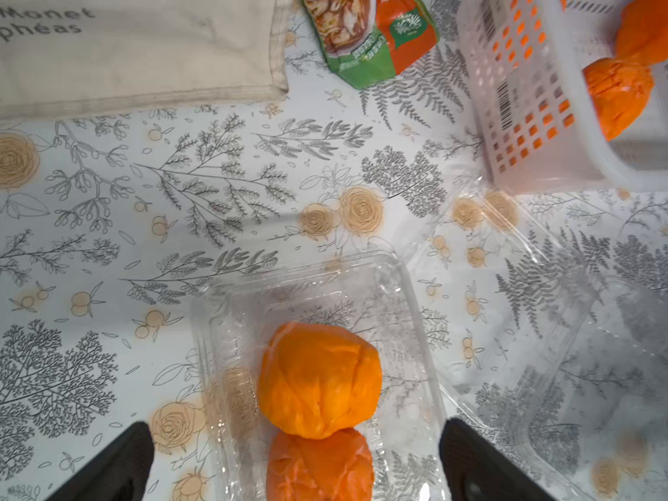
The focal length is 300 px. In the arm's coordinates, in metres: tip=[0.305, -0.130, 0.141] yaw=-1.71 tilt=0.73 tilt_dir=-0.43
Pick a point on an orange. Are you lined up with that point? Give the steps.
Orange: at (322, 375)
Spot straight below the gripper: (258, 388)
Gap right in the image ≈ 0.032 m
Gap up in the image ≈ 0.009 m
Image right, in the arm's axes = (cos(yaw), sin(yaw)) = (cos(-1.71), sin(-1.71)) = (-0.139, -0.990)
Image up, in the arm's axes = (-sin(yaw), cos(yaw)) = (0.990, -0.139)
Move = gap right · image right + gap up · image up = 0.032 · (-0.139, -0.990) + 0.009 · (0.990, -0.139) = (0.004, -0.033) m
Goal = tip + move = (0.305, -0.130) + (0.004, -0.033) = (0.309, -0.163) m
Length of the move = √(0.004² + (-0.033)²) = 0.033 m
Lined up (within 0.02 m)? 0.033 ≥ 0.02, so no
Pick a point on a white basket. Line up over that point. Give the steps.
White basket: at (529, 45)
Spot straight below the gripper: (258, 388)
Gap right in the image ≈ 0.186 m
Gap up in the image ≈ 0.220 m
Image right, in the arm's axes = (cos(yaw), sin(yaw)) = (cos(-1.71), sin(-1.71)) = (-0.139, -0.990)
Image up, in the arm's axes = (-sin(yaw), cos(yaw)) = (0.990, -0.139)
Move = gap right · image right + gap up · image up = 0.186 · (-0.139, -0.990) + 0.220 · (0.990, -0.139) = (0.192, -0.215) m
Goal = tip + move = (0.305, -0.130) + (0.192, -0.215) = (0.497, -0.345) m
Length of the move = √(0.192² + (-0.215)²) = 0.288 m
Lined up to begin with (within 0.02 m)? 0.288 ≥ 0.02, so no
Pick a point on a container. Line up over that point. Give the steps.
Container: at (355, 292)
Spot straight below the gripper: (258, 388)
Gap right in the image ≈ 0.080 m
Gap up in the image ≈ 0.060 m
Image right, in the arm's axes = (cos(yaw), sin(yaw)) = (cos(-1.71), sin(-1.71)) = (-0.139, -0.990)
Image up, in the arm's axes = (-sin(yaw), cos(yaw)) = (0.990, -0.139)
Move = gap right · image right + gap up · image up = 0.080 · (-0.139, -0.990) + 0.060 · (0.990, -0.139) = (0.048, -0.088) m
Goal = tip + move = (0.305, -0.130) + (0.048, -0.088) = (0.353, -0.218) m
Length of the move = √(0.048² + (-0.088)²) = 0.100 m
Lined up to begin with (within 0.02 m)? 0.100 ≥ 0.02, so no
